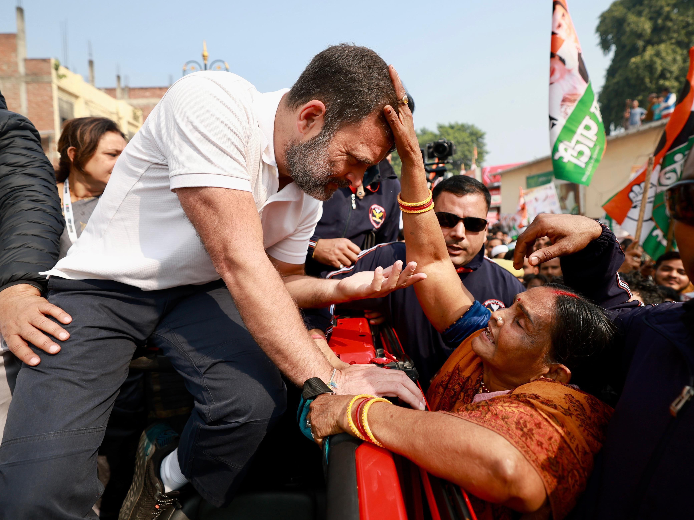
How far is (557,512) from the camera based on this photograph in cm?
113

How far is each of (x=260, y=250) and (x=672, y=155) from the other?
14.7 ft

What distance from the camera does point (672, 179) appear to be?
4.28 m

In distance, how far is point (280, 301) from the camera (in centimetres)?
147

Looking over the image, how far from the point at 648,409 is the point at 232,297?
119cm

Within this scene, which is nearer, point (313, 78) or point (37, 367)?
point (37, 367)

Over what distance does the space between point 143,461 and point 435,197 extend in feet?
7.29

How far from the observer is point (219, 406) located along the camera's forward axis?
4.88ft

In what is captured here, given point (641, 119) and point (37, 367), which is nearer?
point (37, 367)

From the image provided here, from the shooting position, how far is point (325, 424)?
4.44 feet

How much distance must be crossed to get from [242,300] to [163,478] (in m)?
0.83

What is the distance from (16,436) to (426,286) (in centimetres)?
161

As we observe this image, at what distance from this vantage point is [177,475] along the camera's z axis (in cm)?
170

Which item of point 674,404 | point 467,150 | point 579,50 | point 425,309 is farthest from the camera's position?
point 467,150

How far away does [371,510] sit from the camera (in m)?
1.02

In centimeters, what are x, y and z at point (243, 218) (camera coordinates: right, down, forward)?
(-32, -13, 144)

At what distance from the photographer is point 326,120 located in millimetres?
1637

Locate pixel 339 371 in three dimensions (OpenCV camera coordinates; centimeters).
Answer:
(-3, 38, 157)

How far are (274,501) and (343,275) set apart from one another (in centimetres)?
132

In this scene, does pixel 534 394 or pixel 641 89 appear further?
pixel 641 89

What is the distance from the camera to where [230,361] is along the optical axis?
1.56m

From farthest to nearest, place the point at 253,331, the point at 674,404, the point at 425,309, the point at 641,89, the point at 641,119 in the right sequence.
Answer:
the point at 641,89 > the point at 641,119 > the point at 425,309 > the point at 253,331 > the point at 674,404

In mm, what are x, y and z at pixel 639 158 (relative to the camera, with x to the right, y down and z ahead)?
(8738, -3019, 13836)
